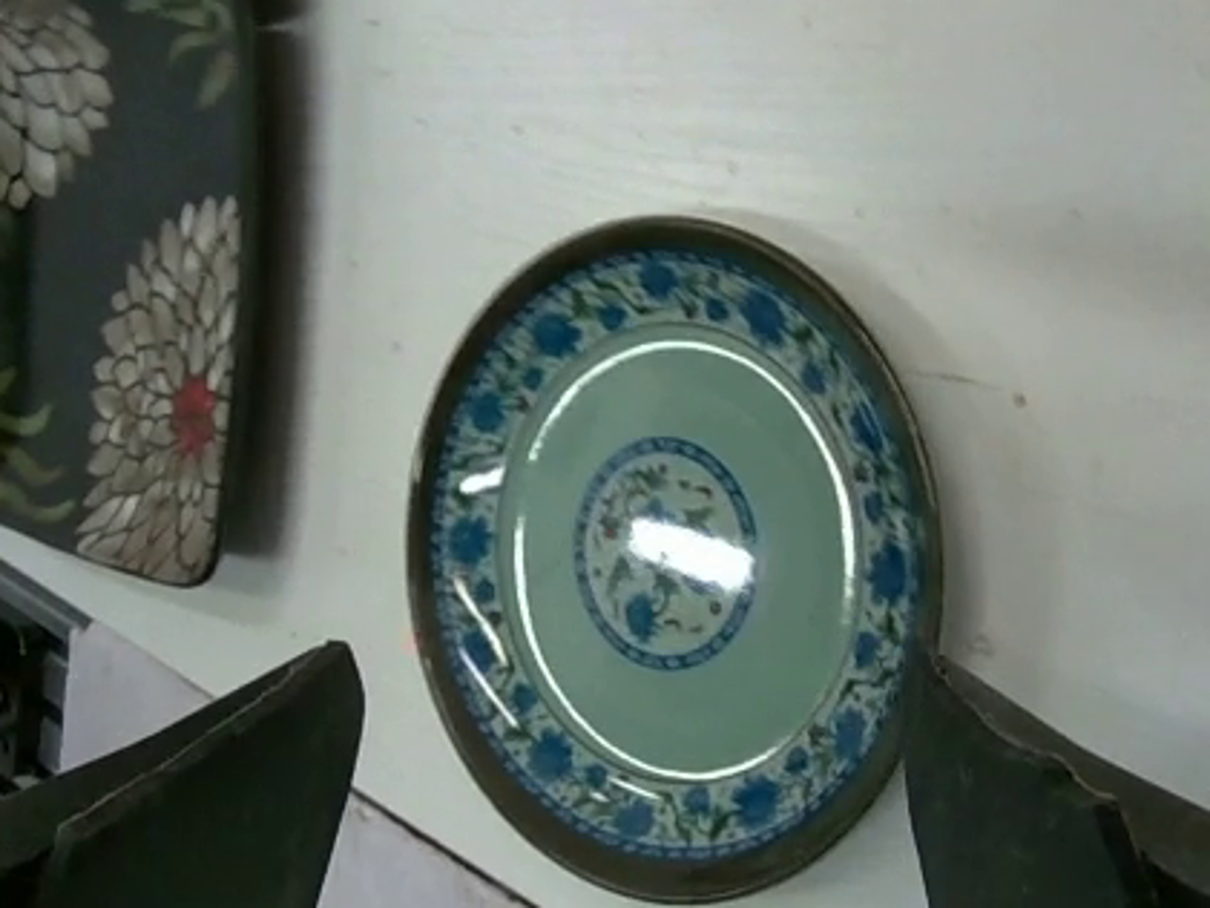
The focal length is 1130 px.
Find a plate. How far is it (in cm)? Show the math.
Pixel: (671, 530)
Opposite edges: (673, 219), (673, 900)
Apparent span = 900 - 219 = 681 px
Physical span ~ 14.9 cm
Distance from the camera = focal length * physical span / apparent span = 1130 * 14.9 / 681 = 24.7 cm
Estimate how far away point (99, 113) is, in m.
0.398
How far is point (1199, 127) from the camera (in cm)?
18.7
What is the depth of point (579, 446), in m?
0.276
